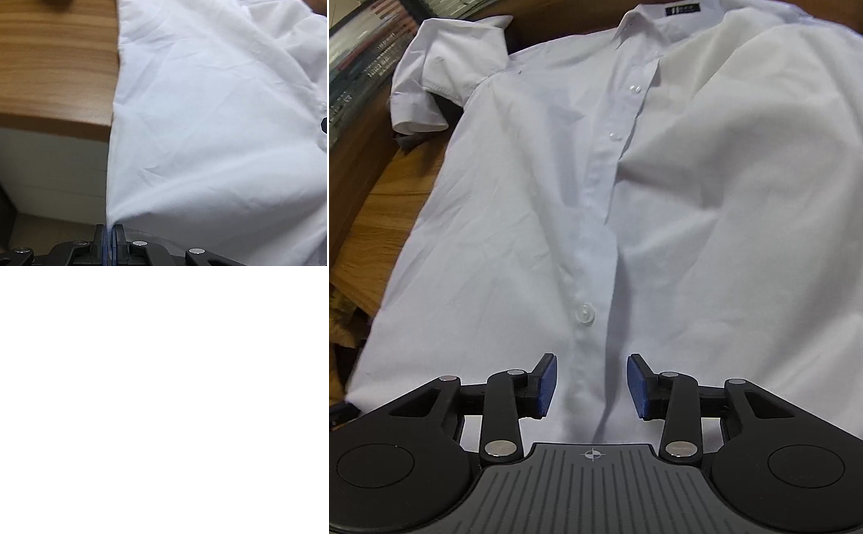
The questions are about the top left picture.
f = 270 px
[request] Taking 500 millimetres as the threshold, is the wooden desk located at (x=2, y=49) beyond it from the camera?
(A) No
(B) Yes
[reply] A
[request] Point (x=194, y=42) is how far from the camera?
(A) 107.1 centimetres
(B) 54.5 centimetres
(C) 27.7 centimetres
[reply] C
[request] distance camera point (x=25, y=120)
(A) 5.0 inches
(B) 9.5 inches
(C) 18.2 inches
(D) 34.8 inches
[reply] B
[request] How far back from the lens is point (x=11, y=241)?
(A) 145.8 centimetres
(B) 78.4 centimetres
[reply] B
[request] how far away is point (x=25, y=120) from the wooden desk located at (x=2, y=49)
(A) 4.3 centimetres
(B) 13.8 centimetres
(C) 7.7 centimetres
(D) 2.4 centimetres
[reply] B
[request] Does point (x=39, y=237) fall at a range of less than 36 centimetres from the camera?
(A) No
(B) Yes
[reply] A
